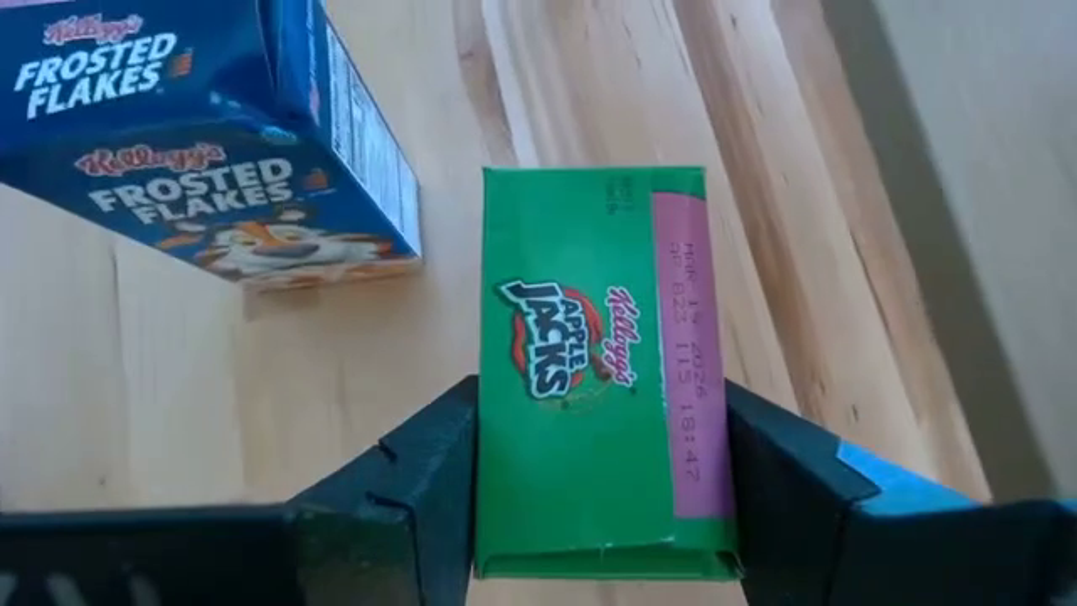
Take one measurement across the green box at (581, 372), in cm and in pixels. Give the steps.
True size: about 3.9 cm
Edge pixels: (482, 372), (721, 372)
Size in pixels = 721 - 482 = 239 px
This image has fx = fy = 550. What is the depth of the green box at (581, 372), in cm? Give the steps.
Depth = focal length * true size / size in pixels = 550 * 3.9 / 239 = 9.0 cm
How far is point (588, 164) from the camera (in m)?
0.239
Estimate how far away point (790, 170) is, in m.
0.237
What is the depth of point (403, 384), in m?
0.220
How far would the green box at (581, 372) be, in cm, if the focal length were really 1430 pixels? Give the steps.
Depth = focal length * true size / size in pixels = 1430 * 3.9 / 239 = 23.3 cm
